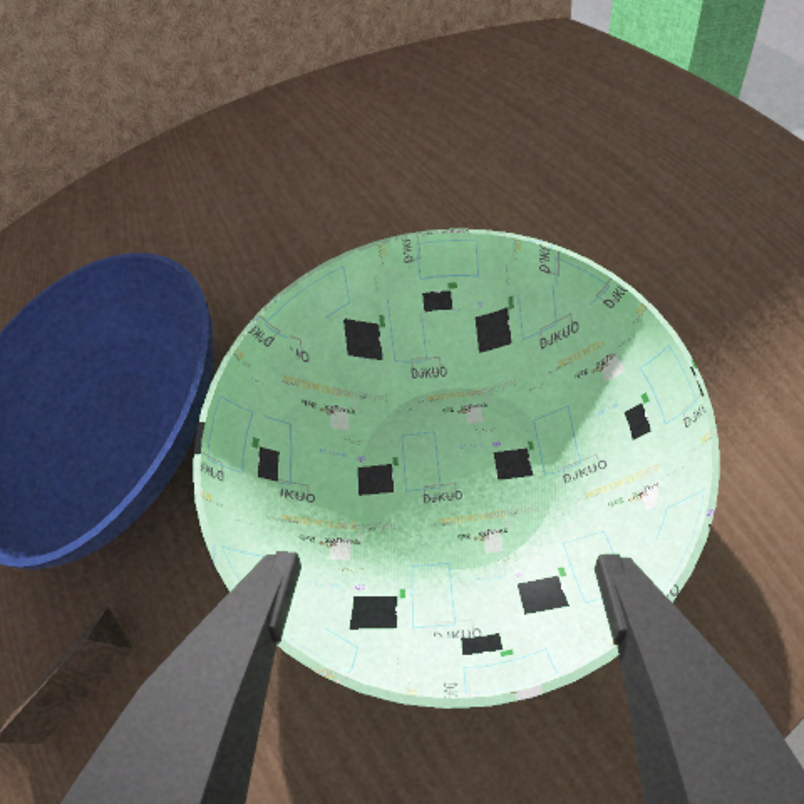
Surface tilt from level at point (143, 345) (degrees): 31°
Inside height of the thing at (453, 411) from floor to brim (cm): 6.8 cm
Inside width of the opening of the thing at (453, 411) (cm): 23.4 cm
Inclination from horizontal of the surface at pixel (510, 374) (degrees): 35°
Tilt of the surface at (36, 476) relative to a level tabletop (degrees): 30°
